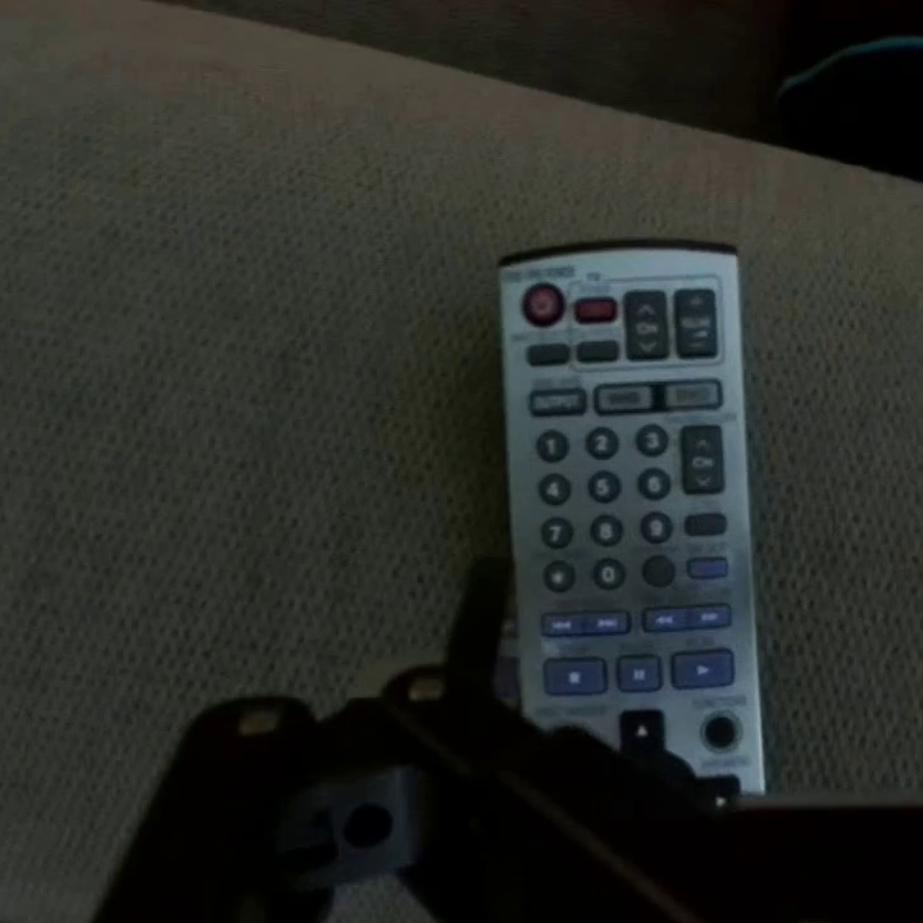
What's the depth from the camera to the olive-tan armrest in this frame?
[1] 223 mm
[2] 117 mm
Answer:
1
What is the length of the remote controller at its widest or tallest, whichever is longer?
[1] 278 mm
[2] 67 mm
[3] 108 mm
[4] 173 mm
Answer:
3
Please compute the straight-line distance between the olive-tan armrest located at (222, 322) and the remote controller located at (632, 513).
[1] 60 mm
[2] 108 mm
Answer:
2
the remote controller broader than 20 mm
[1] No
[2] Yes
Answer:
2
